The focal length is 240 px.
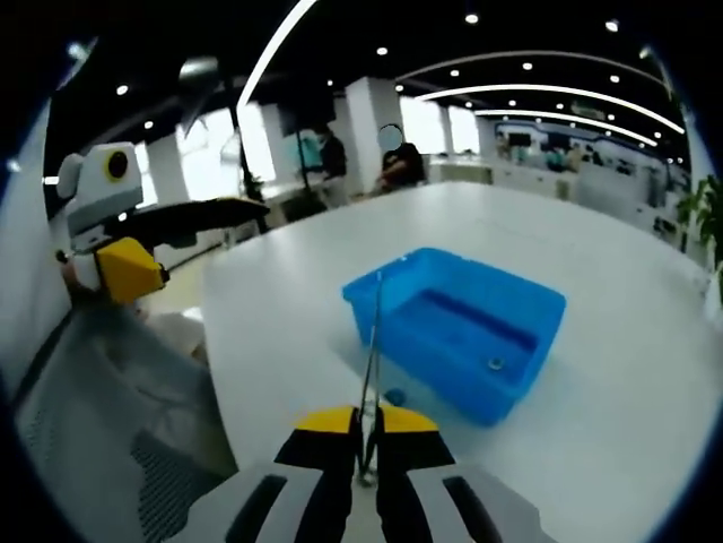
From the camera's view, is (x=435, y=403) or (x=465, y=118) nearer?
(x=435, y=403)

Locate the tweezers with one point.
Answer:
(375, 336)

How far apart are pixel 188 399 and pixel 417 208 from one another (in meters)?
0.67

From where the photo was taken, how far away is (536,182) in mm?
1791

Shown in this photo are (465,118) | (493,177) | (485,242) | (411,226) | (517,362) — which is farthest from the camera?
(465,118)

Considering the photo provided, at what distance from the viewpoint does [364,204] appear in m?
0.78

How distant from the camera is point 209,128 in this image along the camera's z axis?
8.619 ft

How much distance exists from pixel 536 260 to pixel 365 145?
393.3 cm

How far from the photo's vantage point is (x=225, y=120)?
2.71 m

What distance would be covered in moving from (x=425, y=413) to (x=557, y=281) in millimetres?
269

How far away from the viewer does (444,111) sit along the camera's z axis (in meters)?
4.37

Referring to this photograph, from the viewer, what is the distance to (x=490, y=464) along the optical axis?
0.11 meters

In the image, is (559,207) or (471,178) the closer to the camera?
(559,207)

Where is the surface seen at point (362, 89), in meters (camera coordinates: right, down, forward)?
(-0.045, -3.175, 2.849)

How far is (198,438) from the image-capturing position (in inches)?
5.48

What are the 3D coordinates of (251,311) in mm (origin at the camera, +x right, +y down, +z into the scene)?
(-158, 31, 307)

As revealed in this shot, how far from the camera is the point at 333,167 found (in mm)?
2047

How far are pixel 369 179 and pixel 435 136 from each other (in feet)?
7.65
